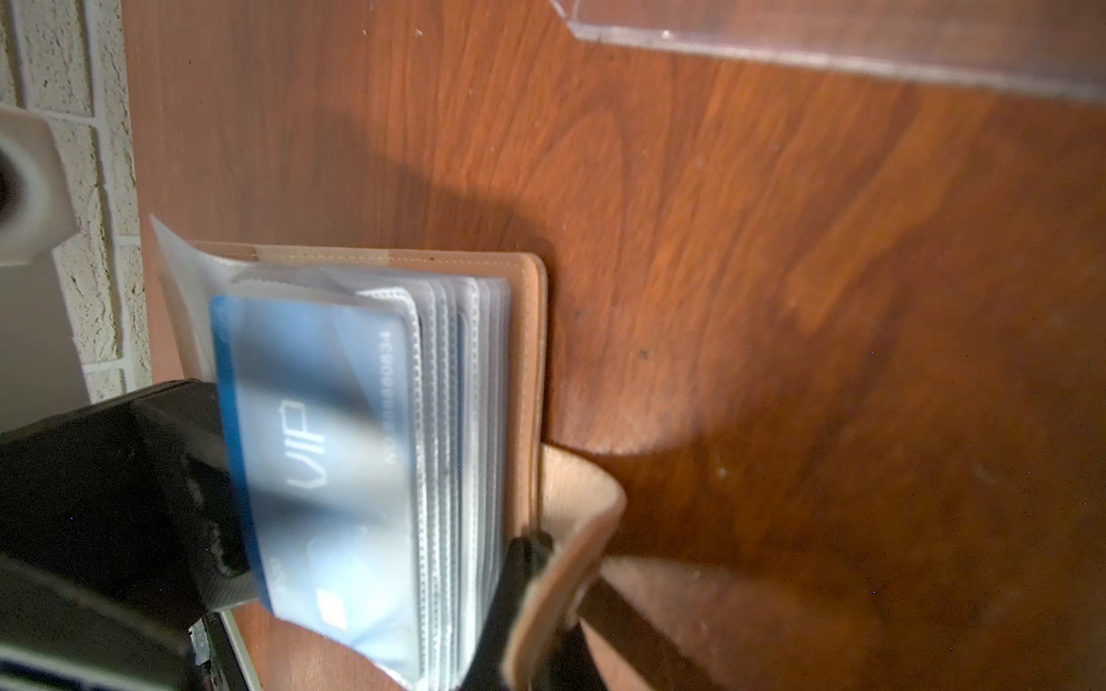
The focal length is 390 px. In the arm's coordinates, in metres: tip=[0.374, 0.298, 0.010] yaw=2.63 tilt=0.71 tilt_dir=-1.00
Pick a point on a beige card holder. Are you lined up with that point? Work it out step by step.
Beige card holder: at (562, 497)
Spot straight below the gripper: (538, 558)
Error right in the image ≈ 0.007 m
Error up in the image ≈ 0.019 m
Image right, in the arm's axes = (cos(yaw), sin(yaw)) = (cos(2.63), sin(2.63)) = (-0.872, 0.490)
Image up, in the arm's axes = (-sin(yaw), cos(yaw)) = (-0.490, -0.872)
Move = error right · image right + error up · image up = 0.007 · (-0.872, 0.490) + 0.019 · (-0.490, -0.872) = (-0.015, -0.013) m
New position = tip + move = (0.374, 0.298) + (-0.015, -0.013) = (0.359, 0.285) m
Distance to move = √((-0.015)² + (-0.013)²) = 0.01985 m
Lined up (within 0.02 m)? 0.01985 < 0.02, so yes
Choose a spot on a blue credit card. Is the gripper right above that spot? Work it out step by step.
Blue credit card: at (313, 363)
Spot straight below the gripper: (538, 558)
Error right in the image ≈ -0.037 m
Error up in the image ≈ 0.047 m
Image right, in the arm's axes = (cos(yaw), sin(yaw)) = (cos(2.63), sin(2.63)) = (-0.872, 0.490)
Image up, in the arm's axes = (-sin(yaw), cos(yaw)) = (-0.490, -0.872)
Move = error right · image right + error up · image up = -0.037 · (-0.872, 0.490) + 0.047 · (-0.490, -0.872) = (0.009, -0.059) m
New position = tip + move = (0.374, 0.298) + (0.009, -0.059) = (0.383, 0.239) m
Distance to move = √(0.009² + (-0.059)²) = 0.060 m
Lined up (within 0.02 m)? 0.060 ≥ 0.02, so no
